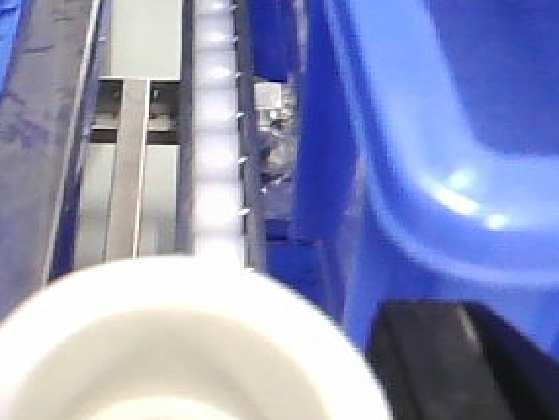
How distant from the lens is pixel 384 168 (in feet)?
0.608

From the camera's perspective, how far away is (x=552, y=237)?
175 mm

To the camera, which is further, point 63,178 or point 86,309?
point 63,178

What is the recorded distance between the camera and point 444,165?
0.178m

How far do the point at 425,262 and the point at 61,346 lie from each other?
0.338 ft

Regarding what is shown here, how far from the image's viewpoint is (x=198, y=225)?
1.393 feet

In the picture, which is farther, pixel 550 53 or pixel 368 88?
pixel 550 53

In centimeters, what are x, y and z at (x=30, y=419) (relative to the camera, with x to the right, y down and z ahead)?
(-2.3, 1.9, 8.8)

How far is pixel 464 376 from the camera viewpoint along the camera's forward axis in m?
0.096

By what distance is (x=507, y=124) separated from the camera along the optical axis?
46.5cm

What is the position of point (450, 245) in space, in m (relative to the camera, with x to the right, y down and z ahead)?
(0.030, 0.006, 0.178)

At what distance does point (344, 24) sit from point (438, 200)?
0.180ft

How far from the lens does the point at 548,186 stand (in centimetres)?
17.7

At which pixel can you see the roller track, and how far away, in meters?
(214,61), 0.509 meters

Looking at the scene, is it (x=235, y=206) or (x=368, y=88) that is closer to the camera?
(x=368, y=88)

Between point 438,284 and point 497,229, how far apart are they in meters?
0.036

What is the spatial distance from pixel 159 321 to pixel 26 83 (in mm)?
371

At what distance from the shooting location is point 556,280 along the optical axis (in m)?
0.183
